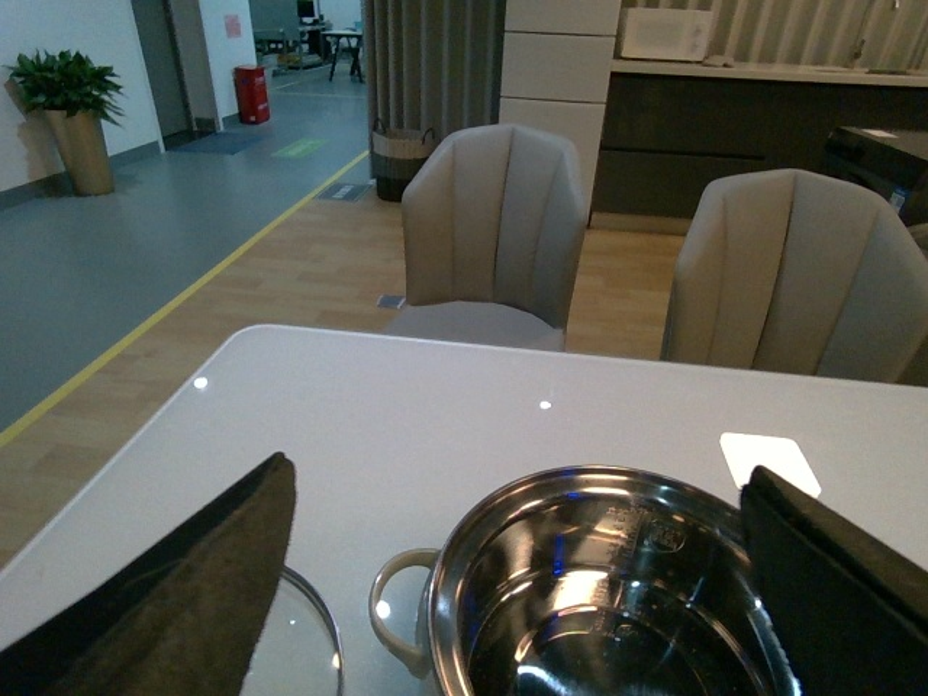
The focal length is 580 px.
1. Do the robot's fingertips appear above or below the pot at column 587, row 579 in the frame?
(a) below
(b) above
b
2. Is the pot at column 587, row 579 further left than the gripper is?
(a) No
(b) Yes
a
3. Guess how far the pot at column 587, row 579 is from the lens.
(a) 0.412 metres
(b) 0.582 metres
a
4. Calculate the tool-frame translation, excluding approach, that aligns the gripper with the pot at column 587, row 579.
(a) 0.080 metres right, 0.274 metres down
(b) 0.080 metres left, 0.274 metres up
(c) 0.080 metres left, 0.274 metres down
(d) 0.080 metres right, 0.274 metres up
a
